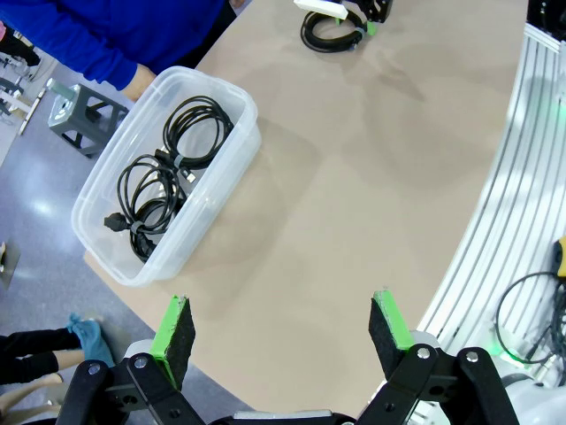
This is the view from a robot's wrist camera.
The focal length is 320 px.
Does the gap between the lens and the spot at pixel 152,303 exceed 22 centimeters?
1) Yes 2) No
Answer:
1) Yes
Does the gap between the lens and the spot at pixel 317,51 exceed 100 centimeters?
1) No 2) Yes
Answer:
1) No
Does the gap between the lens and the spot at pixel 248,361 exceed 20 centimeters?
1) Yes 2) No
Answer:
1) Yes
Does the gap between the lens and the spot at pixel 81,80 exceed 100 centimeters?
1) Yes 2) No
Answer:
1) Yes
